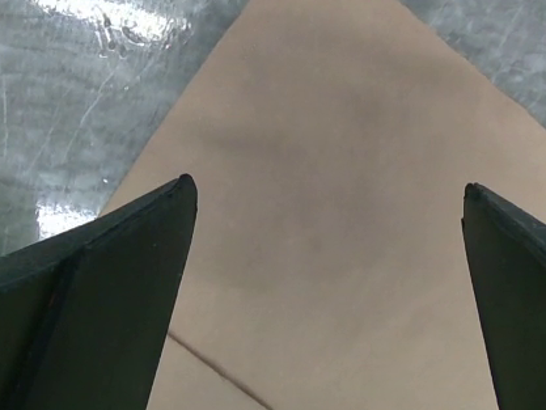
What's the approach distance from the fingertips to the tan cloth seen at (333, 129)? I need it in millimeters.
Answer: 84 mm.
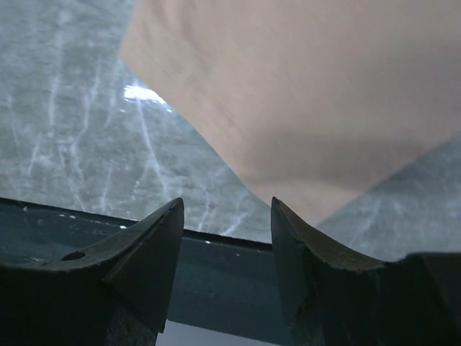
What's the approach distance from the fingertips to the tan cloth seen at (318, 96)? I need it in millimeters.
Answer: 59 mm.
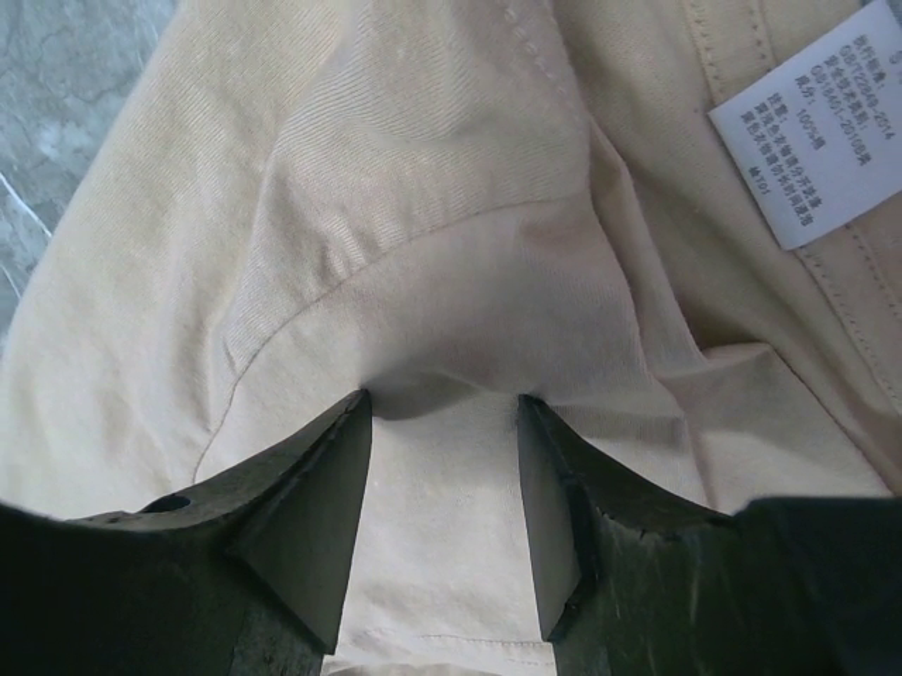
What's the approach distance from the fingertips to the white label seen at (812, 134)? I need it in millimeters.
Answer: 17 mm.
